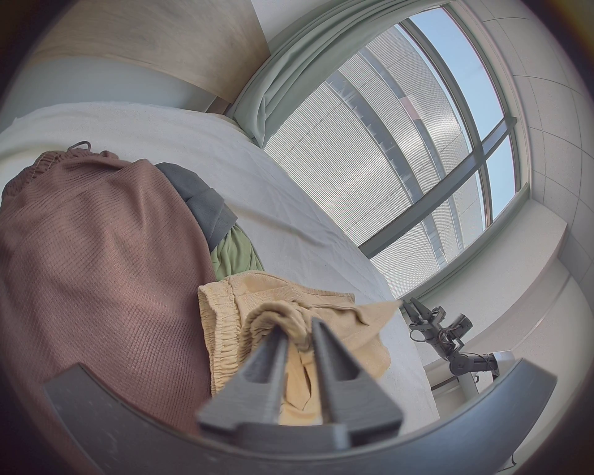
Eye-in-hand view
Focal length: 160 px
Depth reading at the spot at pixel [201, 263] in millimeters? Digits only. 156
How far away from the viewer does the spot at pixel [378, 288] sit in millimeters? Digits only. 958
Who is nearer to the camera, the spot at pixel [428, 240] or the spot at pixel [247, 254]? spot at pixel [247, 254]
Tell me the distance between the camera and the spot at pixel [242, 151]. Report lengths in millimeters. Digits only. 610
